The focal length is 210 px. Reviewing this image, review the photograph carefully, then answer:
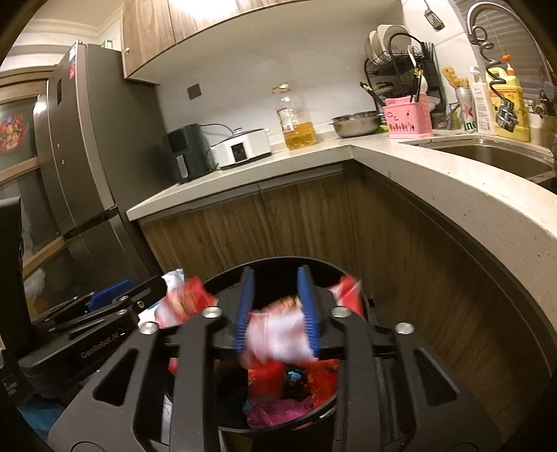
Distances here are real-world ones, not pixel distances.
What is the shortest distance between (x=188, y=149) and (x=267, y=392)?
3.593ft

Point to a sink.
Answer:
(487,160)

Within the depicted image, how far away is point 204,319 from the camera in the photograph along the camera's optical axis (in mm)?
74

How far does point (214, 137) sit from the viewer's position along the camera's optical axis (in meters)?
1.174

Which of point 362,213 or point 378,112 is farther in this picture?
point 378,112

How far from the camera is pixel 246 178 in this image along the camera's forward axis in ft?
2.287

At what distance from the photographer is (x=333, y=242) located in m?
0.773

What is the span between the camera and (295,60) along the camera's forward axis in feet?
3.167

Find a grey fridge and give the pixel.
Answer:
(80,156)

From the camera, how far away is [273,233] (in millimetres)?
782

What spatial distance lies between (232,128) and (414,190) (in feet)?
3.706

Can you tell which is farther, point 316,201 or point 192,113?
point 192,113

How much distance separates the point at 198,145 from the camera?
1.048 m

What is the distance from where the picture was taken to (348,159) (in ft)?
2.061

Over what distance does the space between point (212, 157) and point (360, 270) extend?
3.221ft

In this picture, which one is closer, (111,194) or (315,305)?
(315,305)

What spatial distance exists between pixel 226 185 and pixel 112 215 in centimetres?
54.9

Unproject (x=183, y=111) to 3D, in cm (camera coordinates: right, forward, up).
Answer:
(-58.9, 113.3, 70.1)

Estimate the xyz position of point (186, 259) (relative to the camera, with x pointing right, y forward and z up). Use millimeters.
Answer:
(-402, 883, -174)
